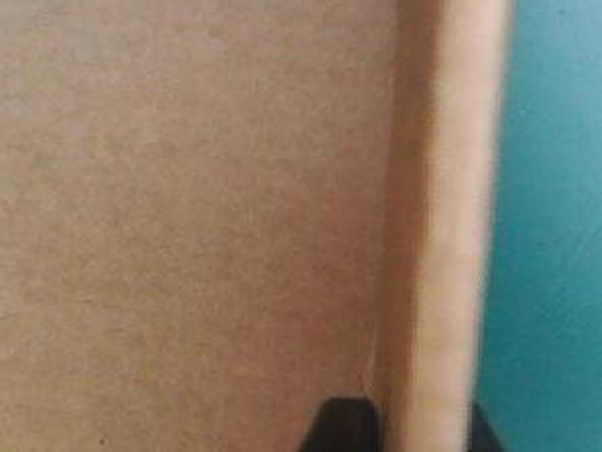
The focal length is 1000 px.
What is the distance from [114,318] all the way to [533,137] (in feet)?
0.247

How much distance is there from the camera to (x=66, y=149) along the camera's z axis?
165mm

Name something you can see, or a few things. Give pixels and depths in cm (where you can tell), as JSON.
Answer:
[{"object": "tray floor", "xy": [66, 174], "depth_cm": 16.5}, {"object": "cover", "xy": [444, 155]}]

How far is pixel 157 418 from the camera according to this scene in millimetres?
171

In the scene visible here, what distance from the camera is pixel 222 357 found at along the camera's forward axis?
16.7 centimetres

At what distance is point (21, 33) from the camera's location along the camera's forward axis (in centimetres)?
16.3

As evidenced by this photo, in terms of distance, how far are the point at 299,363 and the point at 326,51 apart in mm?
51

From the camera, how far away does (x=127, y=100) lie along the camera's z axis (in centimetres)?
16.2

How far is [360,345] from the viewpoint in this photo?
0.162 m

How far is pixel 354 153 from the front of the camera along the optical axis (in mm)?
157

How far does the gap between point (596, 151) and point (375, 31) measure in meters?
0.042

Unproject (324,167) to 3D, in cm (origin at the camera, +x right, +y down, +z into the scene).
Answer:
(0.4, -0.9, 15.8)

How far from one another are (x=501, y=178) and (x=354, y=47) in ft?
0.112

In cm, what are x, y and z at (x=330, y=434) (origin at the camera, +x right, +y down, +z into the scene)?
(0.3, 2.2, 10.8)

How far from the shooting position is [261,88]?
0.518 ft
